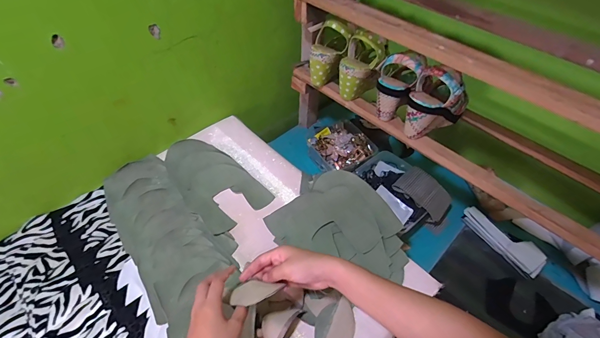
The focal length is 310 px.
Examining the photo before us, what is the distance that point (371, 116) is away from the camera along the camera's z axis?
701 mm

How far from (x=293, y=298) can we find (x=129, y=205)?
1.247 feet

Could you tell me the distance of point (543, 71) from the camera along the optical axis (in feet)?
2.325

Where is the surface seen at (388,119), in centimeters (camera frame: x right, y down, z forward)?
(18.7, -10.4, 66.7)

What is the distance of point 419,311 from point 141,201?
55.1 centimetres

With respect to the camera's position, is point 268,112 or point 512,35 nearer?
point 512,35

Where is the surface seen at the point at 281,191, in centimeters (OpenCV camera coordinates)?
(-4.0, 4.9, 68.2)

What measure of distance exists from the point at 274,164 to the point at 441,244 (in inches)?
18.03

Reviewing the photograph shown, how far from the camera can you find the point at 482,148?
900 mm

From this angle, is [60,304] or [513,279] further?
[513,279]

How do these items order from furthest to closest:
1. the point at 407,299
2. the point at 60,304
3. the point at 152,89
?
the point at 152,89
the point at 60,304
the point at 407,299

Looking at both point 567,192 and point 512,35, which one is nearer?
point 512,35

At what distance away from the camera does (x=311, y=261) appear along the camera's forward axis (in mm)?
421

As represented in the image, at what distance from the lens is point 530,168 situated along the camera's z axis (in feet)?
2.709

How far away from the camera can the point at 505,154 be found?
85.4 centimetres

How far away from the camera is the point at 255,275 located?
0.464 m

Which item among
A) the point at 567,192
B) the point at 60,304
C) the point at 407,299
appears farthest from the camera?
the point at 567,192

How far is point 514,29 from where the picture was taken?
0.554 metres

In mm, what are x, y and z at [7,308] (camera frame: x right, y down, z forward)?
(-477, 227, 512)

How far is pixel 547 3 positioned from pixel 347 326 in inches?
31.17

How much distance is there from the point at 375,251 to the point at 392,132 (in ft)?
0.849

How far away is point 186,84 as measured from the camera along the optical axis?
704mm

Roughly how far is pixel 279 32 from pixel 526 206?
65.8 centimetres
